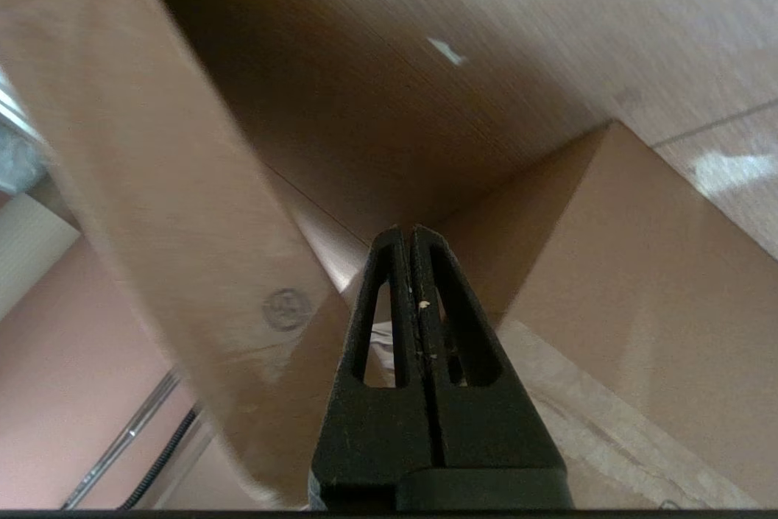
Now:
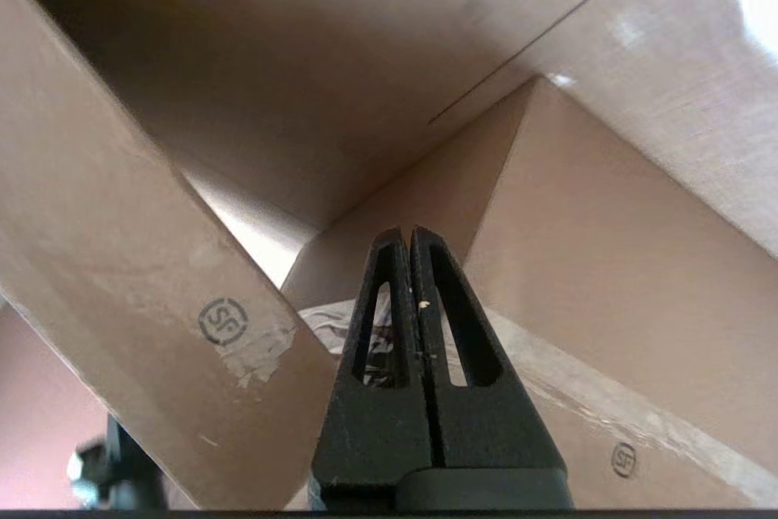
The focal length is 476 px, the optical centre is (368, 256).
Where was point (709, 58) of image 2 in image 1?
out of view
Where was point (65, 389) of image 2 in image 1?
[86, 365]
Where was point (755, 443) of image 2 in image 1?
out of view
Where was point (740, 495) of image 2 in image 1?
out of view
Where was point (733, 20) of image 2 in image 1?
out of view
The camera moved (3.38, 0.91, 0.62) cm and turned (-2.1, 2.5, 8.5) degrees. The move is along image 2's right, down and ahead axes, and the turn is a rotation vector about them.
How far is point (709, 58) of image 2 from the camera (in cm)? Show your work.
In image 1: out of view, so can't triangulate
Depth ≈ 12.8 cm
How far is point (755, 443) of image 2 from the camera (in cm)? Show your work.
In image 1: out of view, so can't triangulate
Depth ≈ 15.5 cm
